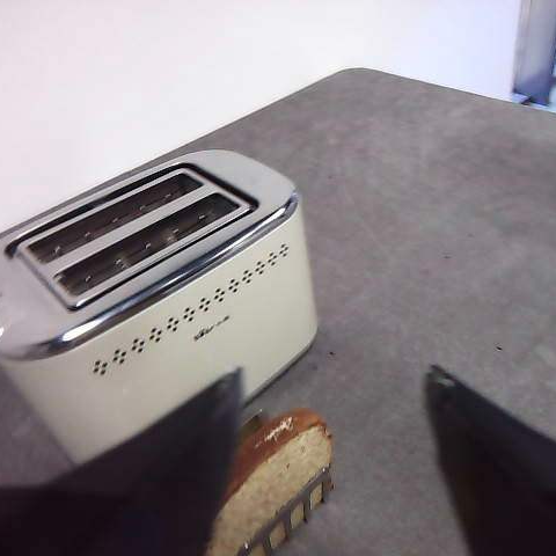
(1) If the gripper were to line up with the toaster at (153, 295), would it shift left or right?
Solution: left
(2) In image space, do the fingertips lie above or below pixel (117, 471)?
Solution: above
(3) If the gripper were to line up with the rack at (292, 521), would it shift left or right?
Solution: left
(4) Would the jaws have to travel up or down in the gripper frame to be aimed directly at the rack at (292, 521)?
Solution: down
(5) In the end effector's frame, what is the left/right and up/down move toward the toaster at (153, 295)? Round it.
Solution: left by 12 cm and down by 6 cm
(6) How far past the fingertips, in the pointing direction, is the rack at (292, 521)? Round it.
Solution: 19 cm
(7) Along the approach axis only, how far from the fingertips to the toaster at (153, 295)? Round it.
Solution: 21 cm
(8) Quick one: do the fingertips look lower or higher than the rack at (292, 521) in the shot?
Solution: higher
